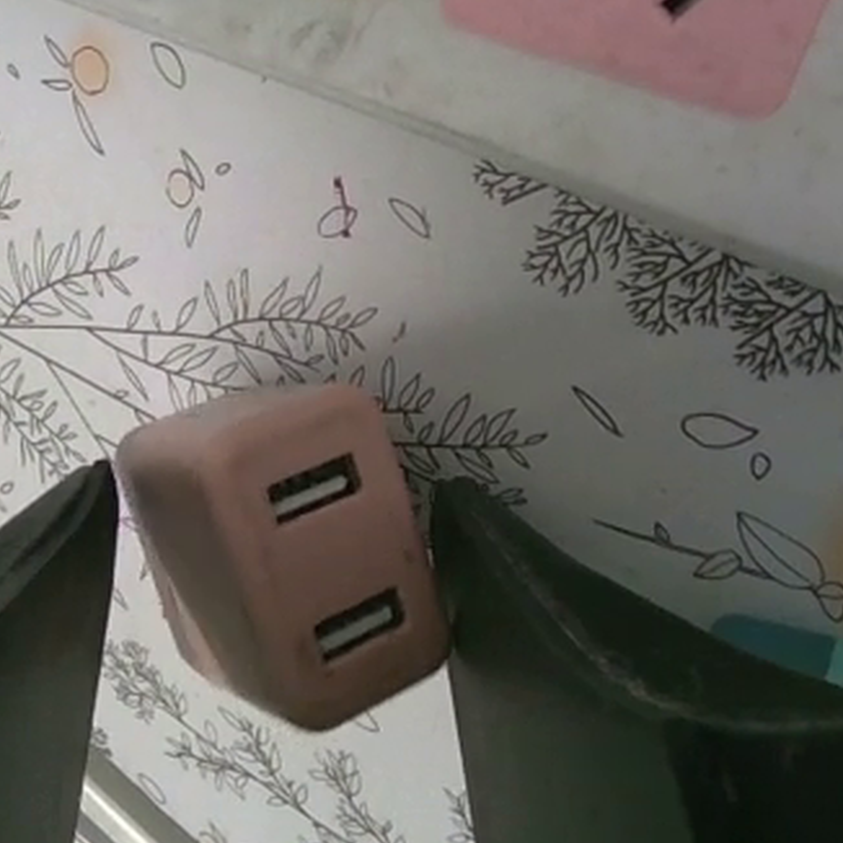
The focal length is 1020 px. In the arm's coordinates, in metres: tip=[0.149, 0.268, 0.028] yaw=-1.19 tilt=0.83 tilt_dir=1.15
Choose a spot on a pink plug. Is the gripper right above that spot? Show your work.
Pink plug: at (280, 539)
Going straight down, the gripper lands at: (272, 496)
Error right in the picture ≈ 0.017 m
Error up in the picture ≈ 0.006 m, after correcting for the viewing angle (in raw pixels, the point is below the landing spot)
Picture right, in the arm's axes = (cos(yaw), sin(yaw)) = (cos(-1.19), sin(-1.19)) = (0.372, -0.928)
Picture up, in the arm's axes = (-sin(yaw), cos(yaw)) = (0.928, 0.372)
Move = error right × picture right + error up × picture up = 0.017 × (0.372, -0.928) + 0.006 × (0.928, 0.372) = (0.012, -0.014) m
Goal = tip + move = (0.149, 0.268) + (0.012, -0.014) = (0.161, 0.254) m
Length of the move = √(0.012² + (-0.014)²) = 0.018 m
Lined up (within 0.02 m)? 0.018 < 0.02, so yes
